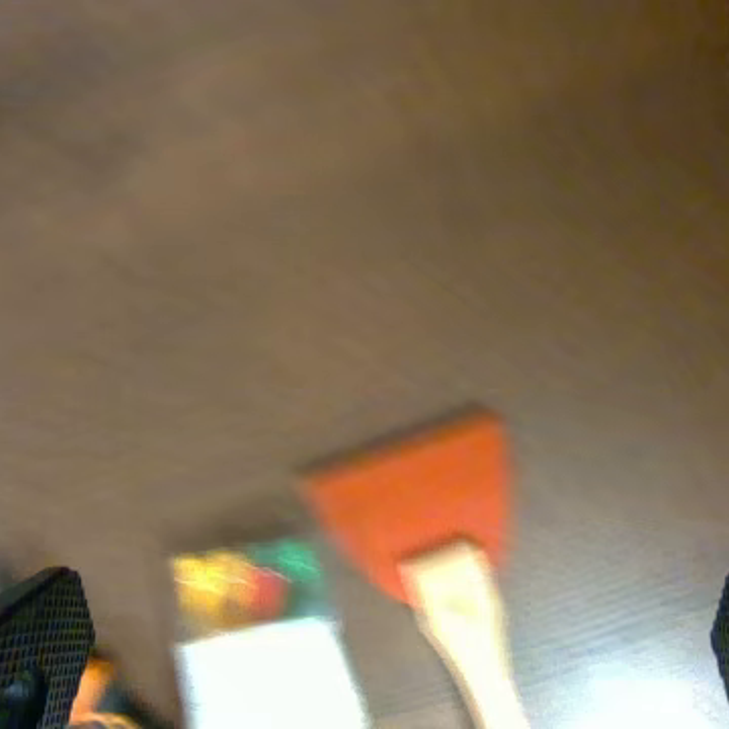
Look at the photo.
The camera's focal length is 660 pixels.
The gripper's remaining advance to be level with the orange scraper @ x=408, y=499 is 20 centimeters.
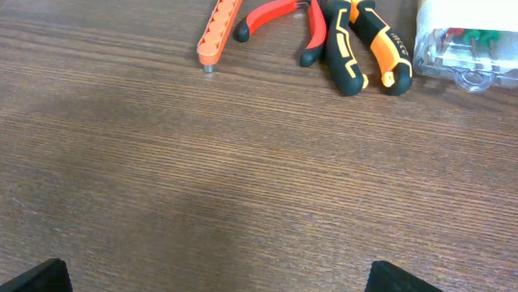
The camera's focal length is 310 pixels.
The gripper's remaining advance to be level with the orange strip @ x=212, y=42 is 18 centimeters.
